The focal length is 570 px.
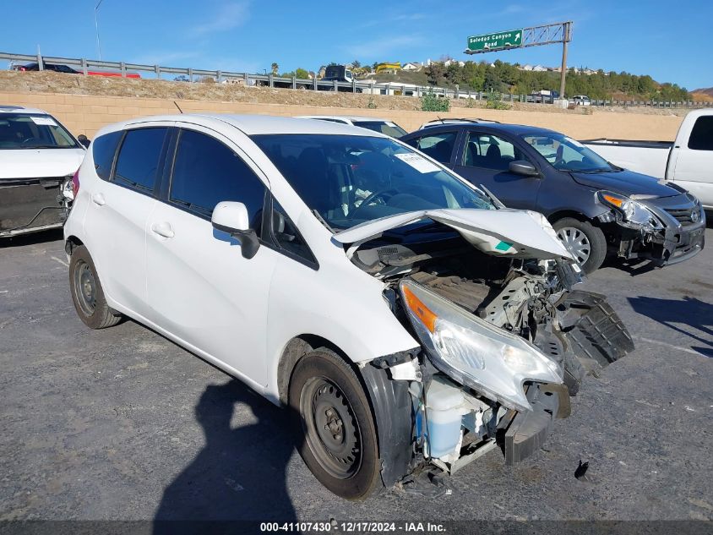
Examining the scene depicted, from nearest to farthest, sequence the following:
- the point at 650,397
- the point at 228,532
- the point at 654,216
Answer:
the point at 228,532
the point at 650,397
the point at 654,216

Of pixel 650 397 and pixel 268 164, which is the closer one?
pixel 268 164

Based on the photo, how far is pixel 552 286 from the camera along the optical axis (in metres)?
3.21

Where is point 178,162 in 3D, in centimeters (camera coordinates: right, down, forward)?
(-120, -71, 387)

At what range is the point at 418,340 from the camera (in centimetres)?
256

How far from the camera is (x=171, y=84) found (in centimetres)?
2646

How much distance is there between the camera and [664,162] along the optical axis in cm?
989

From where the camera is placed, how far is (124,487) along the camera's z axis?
117 inches

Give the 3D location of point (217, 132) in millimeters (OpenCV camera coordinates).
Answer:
(-880, -857, 3635)

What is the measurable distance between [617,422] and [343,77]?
121ft

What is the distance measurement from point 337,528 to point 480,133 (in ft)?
20.2

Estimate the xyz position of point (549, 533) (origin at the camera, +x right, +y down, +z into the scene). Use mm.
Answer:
(899, 1239, 2671)

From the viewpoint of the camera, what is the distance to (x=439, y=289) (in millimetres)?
2953

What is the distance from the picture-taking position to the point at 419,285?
270 cm

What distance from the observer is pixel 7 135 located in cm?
853

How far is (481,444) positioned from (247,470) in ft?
4.15

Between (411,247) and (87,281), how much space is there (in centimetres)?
323

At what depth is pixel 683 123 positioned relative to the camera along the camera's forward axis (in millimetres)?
9949

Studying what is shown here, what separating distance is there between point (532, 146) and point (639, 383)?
3945 mm

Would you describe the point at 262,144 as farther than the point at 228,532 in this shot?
Yes

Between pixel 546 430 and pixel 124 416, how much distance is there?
2.57 meters

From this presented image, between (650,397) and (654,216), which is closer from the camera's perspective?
(650,397)

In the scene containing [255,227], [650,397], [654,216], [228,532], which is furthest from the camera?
[654,216]
